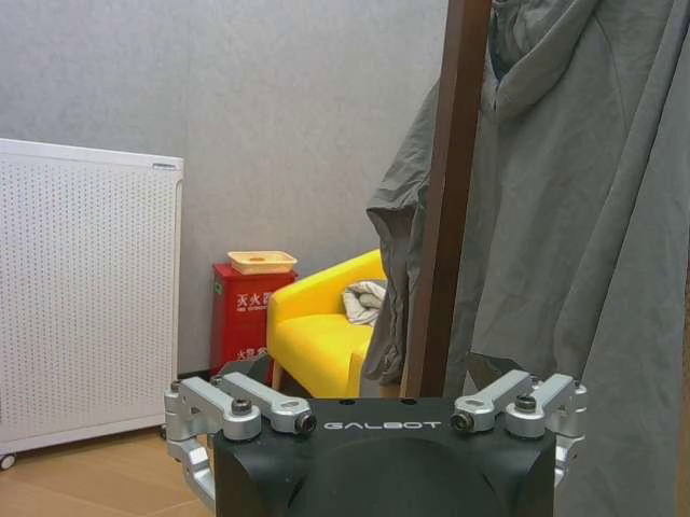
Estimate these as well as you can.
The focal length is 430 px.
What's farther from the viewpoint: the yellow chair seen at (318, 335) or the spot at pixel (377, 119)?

spot at pixel (377, 119)

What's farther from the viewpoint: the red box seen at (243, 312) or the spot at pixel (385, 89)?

spot at pixel (385, 89)

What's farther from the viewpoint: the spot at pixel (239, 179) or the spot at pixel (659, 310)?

spot at pixel (239, 179)

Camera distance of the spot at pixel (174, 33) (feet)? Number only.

5.6

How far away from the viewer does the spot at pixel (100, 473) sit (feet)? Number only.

4.8

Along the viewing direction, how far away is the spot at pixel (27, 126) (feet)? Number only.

5.0

